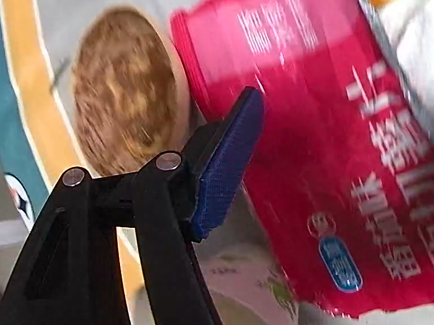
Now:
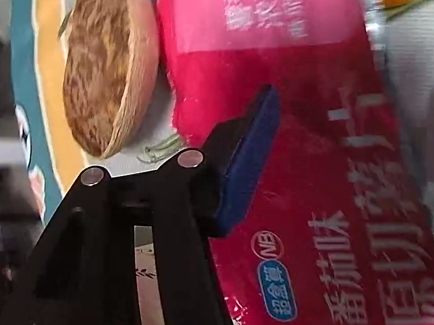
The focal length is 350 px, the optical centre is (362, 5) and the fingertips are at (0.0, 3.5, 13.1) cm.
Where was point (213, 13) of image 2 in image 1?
[235, 43]
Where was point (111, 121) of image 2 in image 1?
[139, 159]
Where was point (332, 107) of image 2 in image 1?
[350, 89]
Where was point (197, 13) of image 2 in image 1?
[220, 46]
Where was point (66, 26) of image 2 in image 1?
[60, 80]
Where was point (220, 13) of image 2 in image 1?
[243, 41]
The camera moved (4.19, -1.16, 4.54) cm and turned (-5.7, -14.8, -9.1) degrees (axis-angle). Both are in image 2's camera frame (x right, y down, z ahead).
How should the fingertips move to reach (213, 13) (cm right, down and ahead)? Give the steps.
Match in image 1: (235, 43)
Lens distortion: large, but it has little effect on this depth
With the camera's turn undone = (235, 43) rotated by (5.7, 14.8, 9.1) degrees = (329, -6)
Parallax in x = 329 - 213 = 116 px
Pixels from centre = 329 - 362 = -33 px
Depth = (focal length * move right - pixels from centre * move ahead) / parallax = (350 * 4.19 - (-33) * 4.54) / 116 = (1466.5 - (-149.82)) / 116 = 1616.32 / 116 = 13.9 cm
Right of the camera ~ -6.4 cm
Down from the camera ~ 0.3 cm
From the fingertips = (right, down, depth) - fingertips = (-6.4, 0.3, 13.9) - (0.0, 3.5, 13.1) = (-6.4, -3.2, 0.8) cm
Would the fingertips close on that exact spot? no
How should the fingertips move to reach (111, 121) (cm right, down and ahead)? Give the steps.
Match in image 1: (139, 159)
Lens distortion: too large to triangulate
Depth by eye ~ 14.8 cm
Right of the camera ~ -13.8 cm
Down from the camera ~ 6.4 cm
From the fingertips = (right, down, depth) - fingertips = (-13.8, 6.4, 14.8) - (0.0, 3.5, 13.1) = (-13.8, 2.9, 1.7) cm
Would the fingertips close on that exact spot? no
